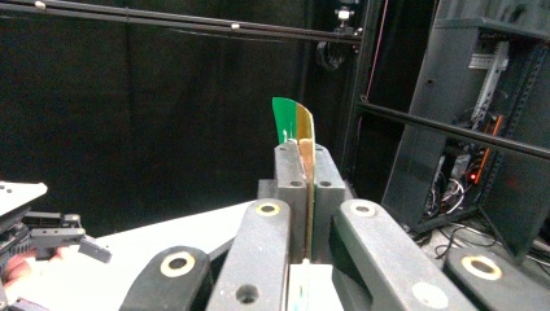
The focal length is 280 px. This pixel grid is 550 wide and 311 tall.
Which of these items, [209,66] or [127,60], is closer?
[127,60]

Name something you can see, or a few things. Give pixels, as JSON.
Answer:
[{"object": "pouch", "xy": [298, 132]}]

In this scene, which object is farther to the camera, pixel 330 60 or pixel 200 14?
pixel 330 60

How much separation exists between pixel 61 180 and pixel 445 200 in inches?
75.08

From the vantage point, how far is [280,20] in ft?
3.88

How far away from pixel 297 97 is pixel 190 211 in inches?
29.18

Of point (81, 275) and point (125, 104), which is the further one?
point (125, 104)

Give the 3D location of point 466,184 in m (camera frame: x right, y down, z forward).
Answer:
(1.174, 0.180, 1.713)

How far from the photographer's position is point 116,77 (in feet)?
3.20

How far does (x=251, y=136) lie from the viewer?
4.346ft

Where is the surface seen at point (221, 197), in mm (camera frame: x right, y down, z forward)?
(-256, 204, 1356)

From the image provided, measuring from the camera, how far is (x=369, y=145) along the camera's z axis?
57.07 inches

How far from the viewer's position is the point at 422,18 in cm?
114.0

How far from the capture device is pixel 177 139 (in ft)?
3.81

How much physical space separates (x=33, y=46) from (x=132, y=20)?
0.976 feet

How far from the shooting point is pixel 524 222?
4.380ft

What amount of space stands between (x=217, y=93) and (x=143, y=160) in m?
0.40

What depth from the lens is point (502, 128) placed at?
1.60 m
